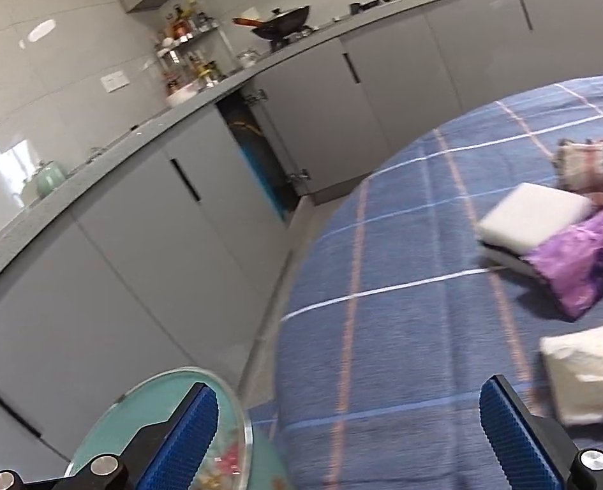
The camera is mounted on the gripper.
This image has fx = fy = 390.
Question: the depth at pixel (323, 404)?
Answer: Around 19.5 cm.

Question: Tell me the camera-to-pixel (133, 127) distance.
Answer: Approximately 177.7 cm.

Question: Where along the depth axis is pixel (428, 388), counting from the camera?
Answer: Pixel (428, 388) sits about 17.3 cm away.

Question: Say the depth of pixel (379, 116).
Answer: Its depth is about 174.2 cm.

